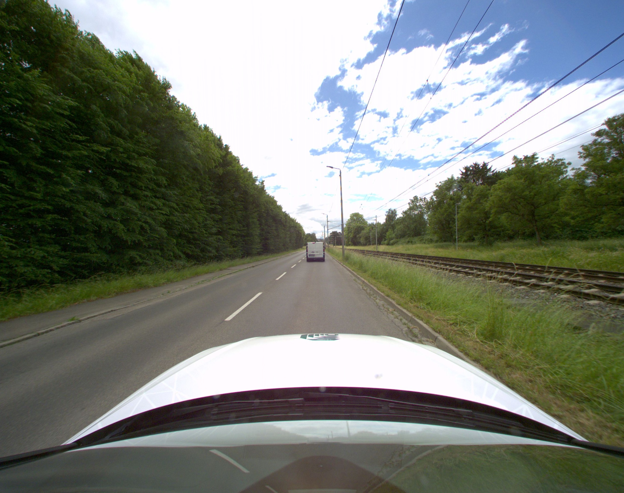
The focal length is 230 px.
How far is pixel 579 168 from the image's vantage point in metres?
17.3

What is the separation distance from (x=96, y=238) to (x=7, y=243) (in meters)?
3.14

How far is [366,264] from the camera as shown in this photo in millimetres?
13336

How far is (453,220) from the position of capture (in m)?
38.4

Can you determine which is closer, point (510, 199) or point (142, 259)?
point (142, 259)

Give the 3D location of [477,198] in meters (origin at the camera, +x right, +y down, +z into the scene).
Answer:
(20.68, -5.87, 29.96)

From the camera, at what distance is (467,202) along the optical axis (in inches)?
1213

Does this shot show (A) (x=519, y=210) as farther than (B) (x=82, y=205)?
Yes

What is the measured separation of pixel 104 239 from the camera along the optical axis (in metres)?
10.6

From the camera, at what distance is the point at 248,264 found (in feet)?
67.7

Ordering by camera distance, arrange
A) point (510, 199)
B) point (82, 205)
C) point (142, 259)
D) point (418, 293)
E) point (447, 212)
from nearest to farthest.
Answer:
1. point (418, 293)
2. point (82, 205)
3. point (142, 259)
4. point (510, 199)
5. point (447, 212)

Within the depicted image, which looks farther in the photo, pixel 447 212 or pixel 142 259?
pixel 447 212

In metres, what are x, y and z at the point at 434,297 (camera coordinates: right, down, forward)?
(2.85, 1.24, 5.65)

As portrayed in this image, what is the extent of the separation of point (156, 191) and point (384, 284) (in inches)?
518

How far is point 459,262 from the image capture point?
1590 cm

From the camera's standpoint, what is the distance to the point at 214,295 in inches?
294

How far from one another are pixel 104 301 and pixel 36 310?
4.72 feet

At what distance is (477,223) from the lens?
30.5m

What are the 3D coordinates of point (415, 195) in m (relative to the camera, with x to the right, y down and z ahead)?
(29.41, -14.52, 69.40)

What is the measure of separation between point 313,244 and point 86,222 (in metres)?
15.9

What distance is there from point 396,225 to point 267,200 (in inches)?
1822

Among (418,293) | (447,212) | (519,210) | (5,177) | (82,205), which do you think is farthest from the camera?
(447,212)

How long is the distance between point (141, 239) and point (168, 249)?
12.9 ft
